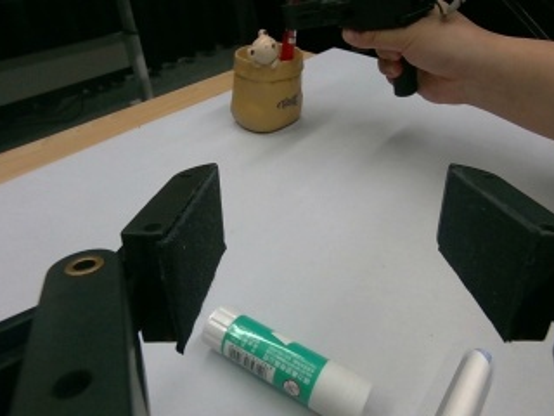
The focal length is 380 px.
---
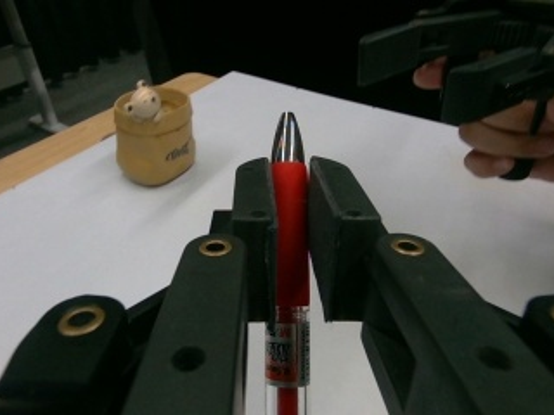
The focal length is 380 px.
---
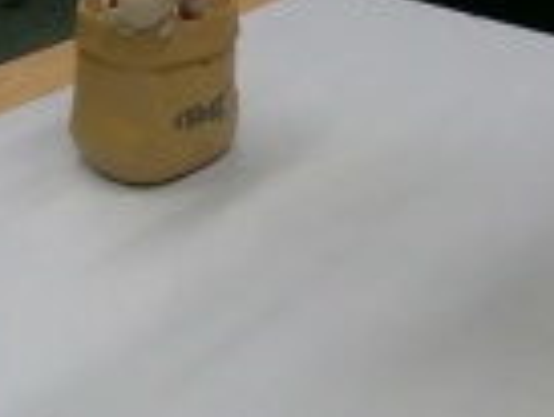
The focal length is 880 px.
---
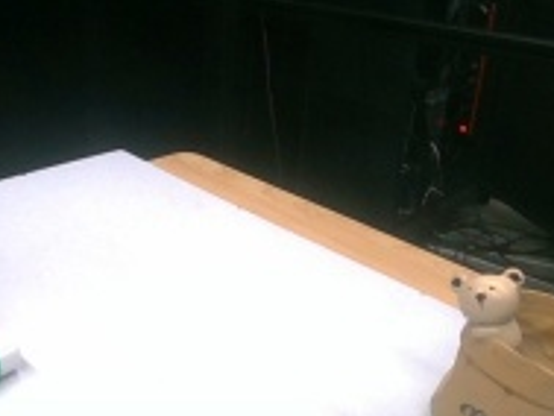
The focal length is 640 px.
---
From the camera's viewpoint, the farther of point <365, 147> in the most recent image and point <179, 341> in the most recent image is point <365, 147> in the most recent image.
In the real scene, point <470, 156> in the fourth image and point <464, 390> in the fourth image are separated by 189 cm, point to point.
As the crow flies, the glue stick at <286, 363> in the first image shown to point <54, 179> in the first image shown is 30 cm.
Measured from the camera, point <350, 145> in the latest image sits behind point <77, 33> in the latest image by 31 cm.
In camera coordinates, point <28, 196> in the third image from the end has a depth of 37 cm.
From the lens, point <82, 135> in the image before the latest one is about 42 cm away.
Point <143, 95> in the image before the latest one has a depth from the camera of 40 cm.
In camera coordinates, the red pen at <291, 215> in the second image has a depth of 9 cm.
